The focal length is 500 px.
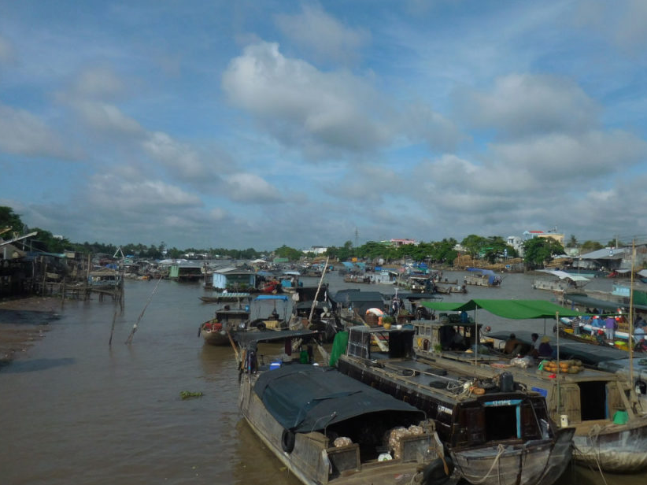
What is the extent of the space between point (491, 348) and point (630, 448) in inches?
337

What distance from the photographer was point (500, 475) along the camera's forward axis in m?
9.15

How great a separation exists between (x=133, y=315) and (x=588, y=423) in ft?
117

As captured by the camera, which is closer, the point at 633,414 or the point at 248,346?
the point at 633,414

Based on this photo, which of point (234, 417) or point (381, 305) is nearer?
point (234, 417)

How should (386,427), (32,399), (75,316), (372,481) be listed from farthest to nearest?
(75,316) → (32,399) → (386,427) → (372,481)

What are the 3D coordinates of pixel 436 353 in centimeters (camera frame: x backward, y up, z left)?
(-1519, -338, -343)

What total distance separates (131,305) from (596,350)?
40.7 m

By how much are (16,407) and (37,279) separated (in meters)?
40.5

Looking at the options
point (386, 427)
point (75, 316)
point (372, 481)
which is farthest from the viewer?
point (75, 316)

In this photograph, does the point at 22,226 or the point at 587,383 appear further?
the point at 22,226

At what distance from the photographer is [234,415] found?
15702mm

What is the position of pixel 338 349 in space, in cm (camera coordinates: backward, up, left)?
(-1613, -339, -48)

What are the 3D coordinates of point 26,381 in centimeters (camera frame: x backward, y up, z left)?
(-1904, -500, 1066)

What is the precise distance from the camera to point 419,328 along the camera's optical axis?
19190 millimetres

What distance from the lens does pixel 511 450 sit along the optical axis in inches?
358

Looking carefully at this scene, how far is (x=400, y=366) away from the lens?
1354cm

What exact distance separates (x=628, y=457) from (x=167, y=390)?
47.2ft

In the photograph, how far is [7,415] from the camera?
1538 cm

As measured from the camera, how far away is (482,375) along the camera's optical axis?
1245 centimetres

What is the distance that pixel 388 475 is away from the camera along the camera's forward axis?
867 centimetres

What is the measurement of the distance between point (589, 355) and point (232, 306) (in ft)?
109

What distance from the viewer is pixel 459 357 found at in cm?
1429
